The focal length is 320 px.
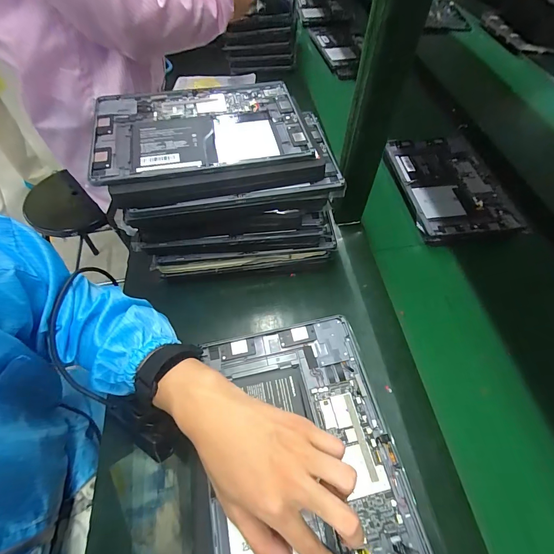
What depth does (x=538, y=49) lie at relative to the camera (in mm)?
1007

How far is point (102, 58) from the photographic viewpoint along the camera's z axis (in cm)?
57.5

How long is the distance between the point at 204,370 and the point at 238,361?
58 millimetres

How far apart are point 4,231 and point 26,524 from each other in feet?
0.868

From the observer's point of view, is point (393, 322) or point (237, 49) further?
point (237, 49)

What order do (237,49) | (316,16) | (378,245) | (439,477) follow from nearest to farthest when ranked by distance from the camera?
(439,477) → (378,245) → (237,49) → (316,16)

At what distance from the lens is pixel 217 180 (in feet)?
1.203

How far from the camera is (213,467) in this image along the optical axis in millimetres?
244

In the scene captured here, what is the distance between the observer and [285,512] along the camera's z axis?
0.735 ft

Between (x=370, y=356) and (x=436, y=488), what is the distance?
0.151 m

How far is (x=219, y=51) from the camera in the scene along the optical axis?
0.871 m

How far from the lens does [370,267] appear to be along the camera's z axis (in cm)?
48.3

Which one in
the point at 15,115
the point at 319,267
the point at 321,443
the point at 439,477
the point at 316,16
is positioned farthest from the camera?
the point at 15,115

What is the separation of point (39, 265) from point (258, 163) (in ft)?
0.852

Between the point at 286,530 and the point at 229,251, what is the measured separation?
0.318m

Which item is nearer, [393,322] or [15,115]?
[393,322]

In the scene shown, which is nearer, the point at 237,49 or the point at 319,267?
the point at 319,267

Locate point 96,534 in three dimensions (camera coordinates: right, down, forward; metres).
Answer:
(-0.189, 0.270, 0.340)

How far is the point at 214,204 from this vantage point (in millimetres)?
377

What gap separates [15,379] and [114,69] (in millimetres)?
561

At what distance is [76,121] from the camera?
2.078 ft

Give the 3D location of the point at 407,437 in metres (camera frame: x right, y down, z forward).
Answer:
(0.148, 0.183, 0.369)

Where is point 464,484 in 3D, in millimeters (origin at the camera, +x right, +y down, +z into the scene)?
(220, 243, 379)
